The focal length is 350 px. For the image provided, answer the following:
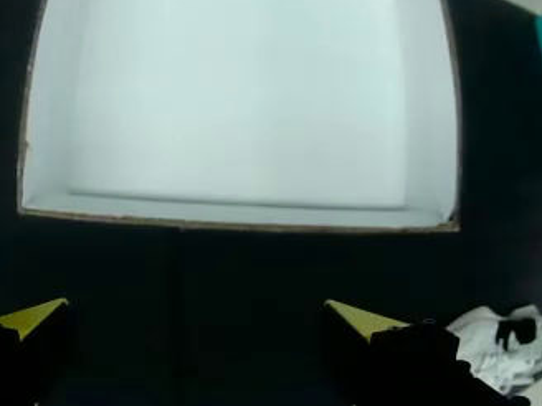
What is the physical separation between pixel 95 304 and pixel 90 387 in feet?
0.375

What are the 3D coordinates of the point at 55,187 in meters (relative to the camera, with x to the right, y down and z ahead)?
(-0.198, -0.012, 0.278)

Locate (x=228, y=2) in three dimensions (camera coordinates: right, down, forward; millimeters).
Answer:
(-38, -216, 331)

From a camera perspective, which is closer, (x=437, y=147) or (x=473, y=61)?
(x=437, y=147)

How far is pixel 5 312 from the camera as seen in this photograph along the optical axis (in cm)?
30.4

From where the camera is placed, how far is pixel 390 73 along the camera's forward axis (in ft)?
1.230

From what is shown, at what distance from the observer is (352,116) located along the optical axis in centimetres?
36.7

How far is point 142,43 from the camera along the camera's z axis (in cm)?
31.7

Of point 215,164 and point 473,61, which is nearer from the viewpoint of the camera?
point 215,164

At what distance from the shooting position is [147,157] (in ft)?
1.070

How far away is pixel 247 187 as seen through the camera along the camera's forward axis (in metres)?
0.348

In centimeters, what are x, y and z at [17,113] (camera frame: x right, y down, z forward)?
(-26.9, -9.5, 29.3)

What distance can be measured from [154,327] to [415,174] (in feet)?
1.068

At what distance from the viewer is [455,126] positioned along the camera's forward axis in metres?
0.292

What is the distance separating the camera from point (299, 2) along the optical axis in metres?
0.347

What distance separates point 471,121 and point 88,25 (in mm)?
486

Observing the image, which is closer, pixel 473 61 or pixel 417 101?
pixel 417 101

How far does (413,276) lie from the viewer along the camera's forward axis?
1.309 ft

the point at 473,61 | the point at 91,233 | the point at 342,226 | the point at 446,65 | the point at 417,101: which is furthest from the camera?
the point at 473,61

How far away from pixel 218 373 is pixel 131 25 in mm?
397

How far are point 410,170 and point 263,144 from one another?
0.170 meters

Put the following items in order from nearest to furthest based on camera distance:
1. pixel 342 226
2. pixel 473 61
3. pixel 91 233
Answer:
1. pixel 342 226
2. pixel 91 233
3. pixel 473 61

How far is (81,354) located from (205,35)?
38.0 cm
